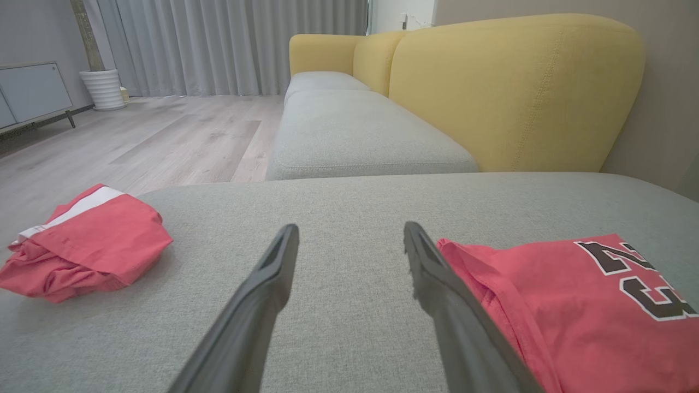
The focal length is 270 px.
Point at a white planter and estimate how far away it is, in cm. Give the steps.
Pixel: (104, 87)
Opposite edges: (90, 94), (120, 82)
Apparent size = sqrt((120 - 90)^2 + (94 - 82)^2) = 32 px
Actual size: about 30.7 cm
Distance = focal length * actual size / apparent size = 270 * 30.7 / 32 = 259.0 cm
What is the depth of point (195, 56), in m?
3.186
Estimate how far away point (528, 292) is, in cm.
21.5
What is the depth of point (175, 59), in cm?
317.6
